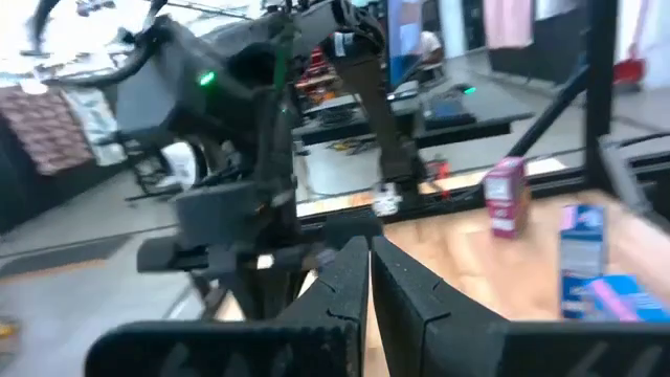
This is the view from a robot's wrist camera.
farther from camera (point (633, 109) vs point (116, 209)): Point (116, 209).
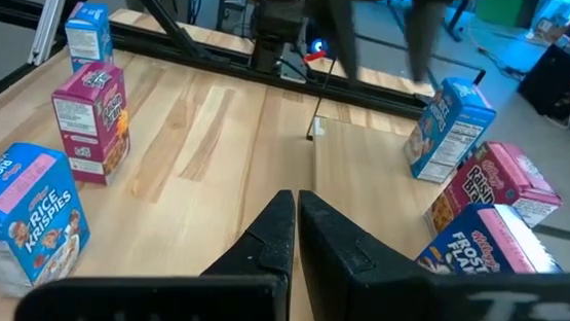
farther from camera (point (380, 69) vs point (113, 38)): Point (380, 69).
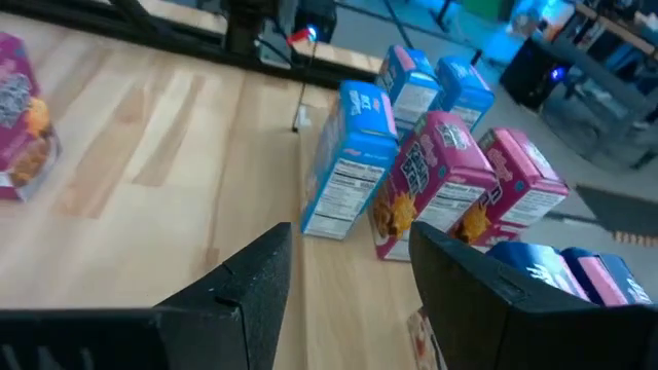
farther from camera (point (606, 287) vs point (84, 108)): Point (84, 108).
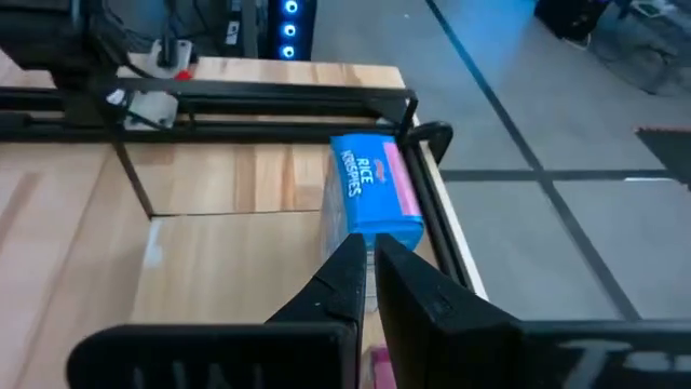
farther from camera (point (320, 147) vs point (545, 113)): Point (545, 113).
